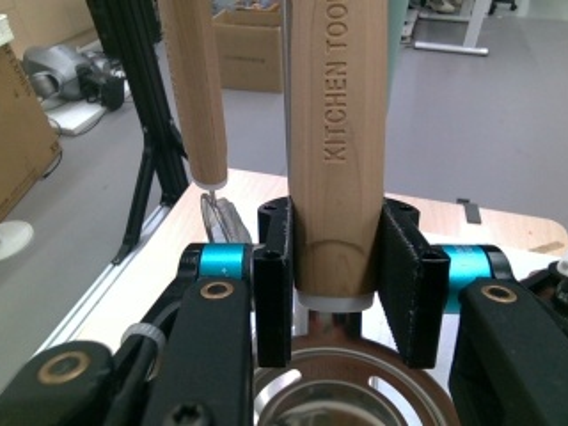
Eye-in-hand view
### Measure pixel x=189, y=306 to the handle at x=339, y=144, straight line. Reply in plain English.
Close to 5 cm.

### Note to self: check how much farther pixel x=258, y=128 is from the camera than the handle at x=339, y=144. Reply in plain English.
178 cm.

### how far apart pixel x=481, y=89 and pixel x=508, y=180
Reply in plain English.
Close to 81 cm.

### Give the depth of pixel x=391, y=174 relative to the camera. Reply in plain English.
Maybe 157 cm.

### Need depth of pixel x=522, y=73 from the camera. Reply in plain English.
The camera is 223 cm from pixel x=522, y=73.

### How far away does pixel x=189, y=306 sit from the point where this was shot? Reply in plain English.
7 cm.

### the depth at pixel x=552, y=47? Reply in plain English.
Depth: 252 cm.

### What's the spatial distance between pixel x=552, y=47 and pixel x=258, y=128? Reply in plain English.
Best guess: 217 cm.

